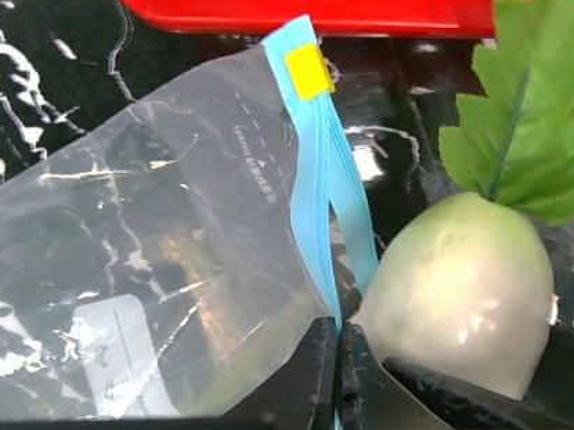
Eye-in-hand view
Distance from camera to the spot at pixel x=405, y=231: does it exceed 73 millimetres?
A: Yes B: No
-> A: Yes
distance camera the spot at pixel x=336, y=180
A: 575 millimetres B: 312 millimetres C: 170 millimetres D: 1057 millimetres
-> C: 170 millimetres
Find the distance between the spot at pixel x=526, y=42 and the camera.
A: 142 millimetres B: 303 millimetres C: 31 millimetres D: 66 millimetres
-> A: 142 millimetres
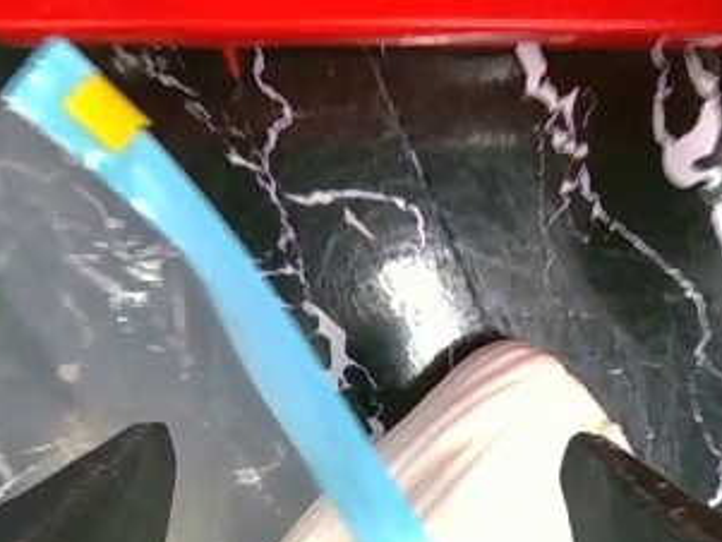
Distance from camera to the spot at pixel x=423, y=435: does it exceed 500 millimetres?
A: Yes B: No
-> B: No
distance camera the spot at pixel x=423, y=142
A: 450 millimetres B: 269 millimetres C: 161 millimetres D: 753 millimetres
-> B: 269 millimetres
Find the distance between the spot at pixel x=668, y=205 and the camera.
A: 178 millimetres B: 273 millimetres
-> B: 273 millimetres
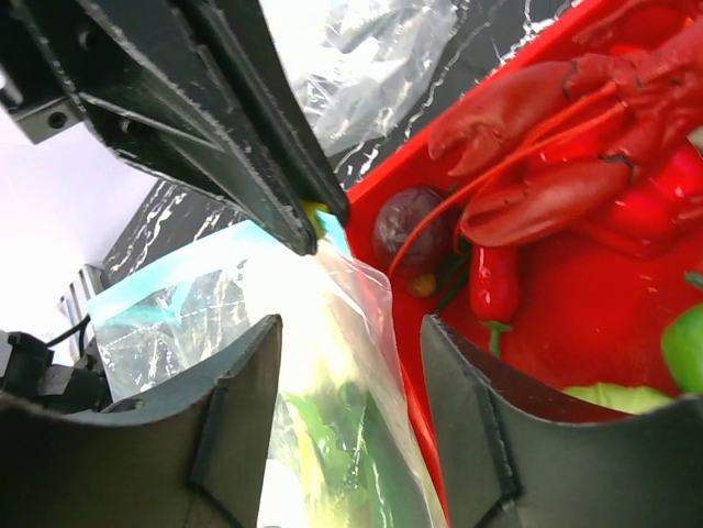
Distance from camera to the spot at pixel x=598, y=320: does it exceed 580 millimetres?
A: No B: Yes
-> A: No
distance camera the spot at pixel x=74, y=81
A: 201 millimetres B: 71 millimetres C: 42 millimetres D: 119 millimetres
-> D: 119 millimetres
Find the distance between the spot at pixel x=224, y=222 and the camera.
A: 255 millimetres B: 542 millimetres
-> B: 542 millimetres
